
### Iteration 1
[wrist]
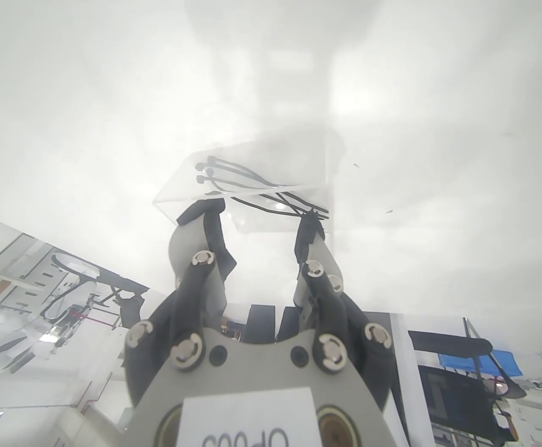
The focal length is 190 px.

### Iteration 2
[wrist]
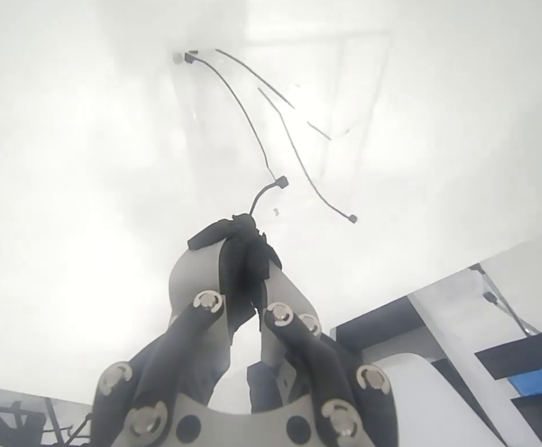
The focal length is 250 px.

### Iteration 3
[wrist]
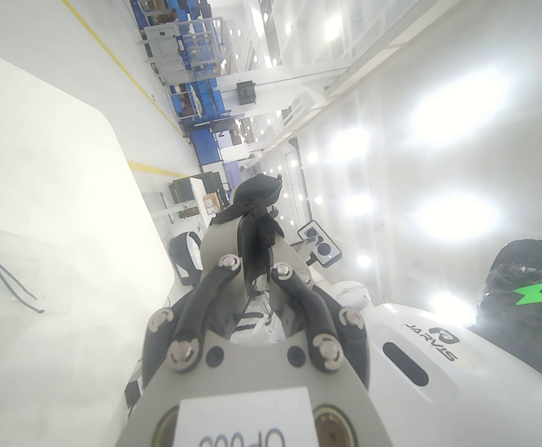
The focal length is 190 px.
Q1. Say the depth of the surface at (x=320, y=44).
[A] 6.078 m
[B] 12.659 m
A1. A

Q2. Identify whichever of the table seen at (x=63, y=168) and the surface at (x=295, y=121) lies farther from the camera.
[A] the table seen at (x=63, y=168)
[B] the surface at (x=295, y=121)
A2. B

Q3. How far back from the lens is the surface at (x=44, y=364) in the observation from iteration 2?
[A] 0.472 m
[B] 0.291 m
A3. B

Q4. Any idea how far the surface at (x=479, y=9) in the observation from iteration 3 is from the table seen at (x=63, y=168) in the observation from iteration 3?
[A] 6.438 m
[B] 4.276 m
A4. A

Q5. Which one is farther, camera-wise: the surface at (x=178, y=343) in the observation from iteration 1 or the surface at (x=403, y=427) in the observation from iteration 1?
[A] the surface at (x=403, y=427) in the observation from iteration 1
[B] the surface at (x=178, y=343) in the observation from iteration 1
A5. A

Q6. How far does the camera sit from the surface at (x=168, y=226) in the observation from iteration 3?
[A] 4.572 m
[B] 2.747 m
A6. B

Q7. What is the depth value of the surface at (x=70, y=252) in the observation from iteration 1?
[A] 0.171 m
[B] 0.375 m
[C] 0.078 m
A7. B

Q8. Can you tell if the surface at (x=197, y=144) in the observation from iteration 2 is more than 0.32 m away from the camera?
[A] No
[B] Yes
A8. A

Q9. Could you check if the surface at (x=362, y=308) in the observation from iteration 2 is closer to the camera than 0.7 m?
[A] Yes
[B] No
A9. A

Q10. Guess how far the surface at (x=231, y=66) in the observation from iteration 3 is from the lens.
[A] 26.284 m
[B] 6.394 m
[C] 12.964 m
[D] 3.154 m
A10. B

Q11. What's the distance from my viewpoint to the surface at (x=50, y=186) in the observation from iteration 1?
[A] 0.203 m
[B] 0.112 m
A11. A

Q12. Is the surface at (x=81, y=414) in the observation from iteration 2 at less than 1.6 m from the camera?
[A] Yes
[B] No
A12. B

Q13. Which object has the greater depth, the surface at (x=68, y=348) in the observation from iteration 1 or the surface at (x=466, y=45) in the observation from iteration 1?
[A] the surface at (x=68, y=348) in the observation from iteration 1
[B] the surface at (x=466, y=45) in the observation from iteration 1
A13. A

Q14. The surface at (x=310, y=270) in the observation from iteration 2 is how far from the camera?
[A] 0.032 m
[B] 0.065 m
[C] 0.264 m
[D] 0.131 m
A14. C

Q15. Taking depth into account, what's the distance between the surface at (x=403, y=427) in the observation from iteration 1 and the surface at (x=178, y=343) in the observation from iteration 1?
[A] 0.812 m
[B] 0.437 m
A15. B

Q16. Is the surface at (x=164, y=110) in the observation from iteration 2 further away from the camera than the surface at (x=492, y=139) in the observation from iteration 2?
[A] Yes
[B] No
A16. B

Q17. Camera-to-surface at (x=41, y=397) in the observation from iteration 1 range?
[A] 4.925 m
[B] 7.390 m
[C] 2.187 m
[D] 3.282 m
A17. D

